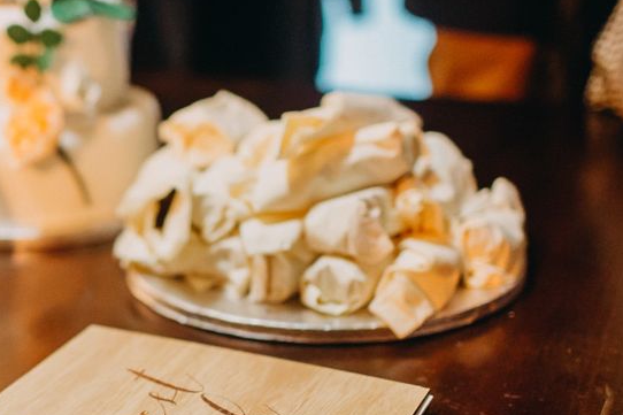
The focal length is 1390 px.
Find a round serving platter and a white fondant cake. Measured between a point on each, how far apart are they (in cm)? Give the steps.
Round serving platter: at (299, 316), depth ≈ 92.3 cm
White fondant cake: at (44, 104), depth ≈ 104.9 cm
Gap across the image ≈ 24.5 cm
Depth gap = 104.9 − 92.3 = 12.6 cm
Straight-line distance = √(gap across the image² + depth gap²) = √(24.5² + 12.6²) = 27.6 cm
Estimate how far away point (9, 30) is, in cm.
103.4
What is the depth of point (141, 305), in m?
0.989
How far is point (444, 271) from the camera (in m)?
0.918
